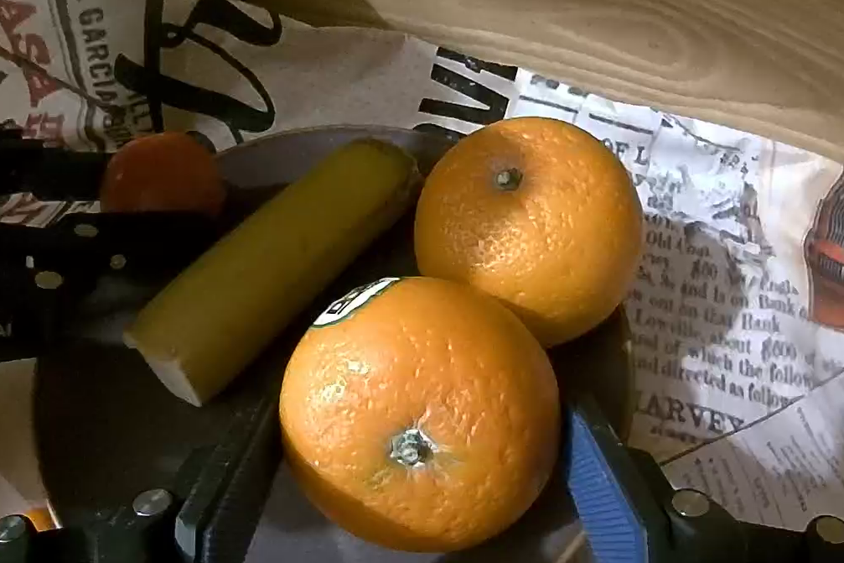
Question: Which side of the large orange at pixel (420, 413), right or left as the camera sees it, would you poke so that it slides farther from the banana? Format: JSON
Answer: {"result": "left"}

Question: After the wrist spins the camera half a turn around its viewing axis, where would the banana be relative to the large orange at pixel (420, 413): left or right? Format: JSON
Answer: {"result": "right"}

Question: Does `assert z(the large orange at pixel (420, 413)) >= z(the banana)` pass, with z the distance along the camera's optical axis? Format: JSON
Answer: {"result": "no"}

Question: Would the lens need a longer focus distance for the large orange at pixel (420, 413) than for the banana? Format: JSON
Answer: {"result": "no"}

